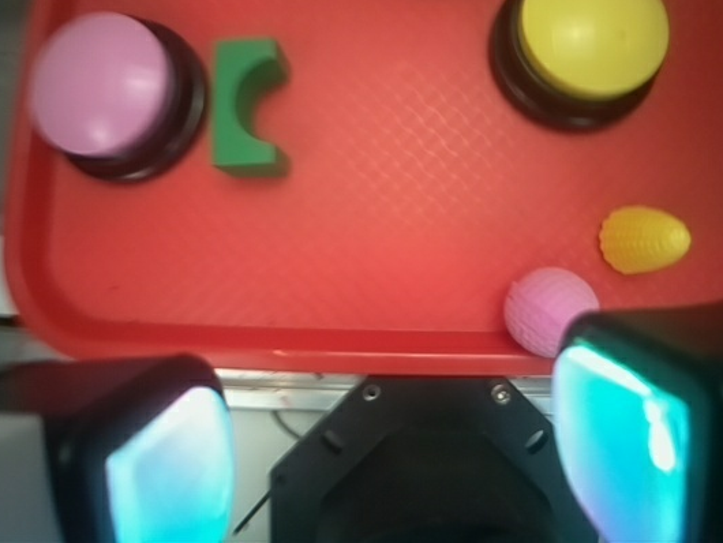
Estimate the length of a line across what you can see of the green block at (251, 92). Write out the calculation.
Real size ≈ 6.4 cm
Endpoints: (251, 40), (251, 176)
Size in pixels = 176 - 40 = 136 px
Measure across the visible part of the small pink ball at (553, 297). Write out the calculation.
Real size ≈ 3.8 cm
Endpoints: (517, 340), (573, 275)
Size in pixels = √((573 - 517)² + (340 - 275)²) = 86 px
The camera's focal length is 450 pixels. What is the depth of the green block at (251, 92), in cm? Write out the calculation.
Depth = focal length · real size / size in pixels = 450 · 6.4 / 136 = 21.2 cm
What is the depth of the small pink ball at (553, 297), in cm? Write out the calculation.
Depth = focal length · real size / size in pixels = 450 · 3.8 / 86 = 19.9 cm
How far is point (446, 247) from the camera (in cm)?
22.5
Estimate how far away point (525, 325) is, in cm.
19.1
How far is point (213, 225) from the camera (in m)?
0.229
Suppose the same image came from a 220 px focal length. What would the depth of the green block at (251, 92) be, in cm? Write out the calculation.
Depth = focal length · real size / size in pixels = 220 · 6.4 / 136 = 10.4 cm
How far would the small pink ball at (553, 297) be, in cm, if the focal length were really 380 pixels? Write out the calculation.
Depth = focal length · real size / size in pixels = 380 · 3.8 / 86 = 16.8 cm
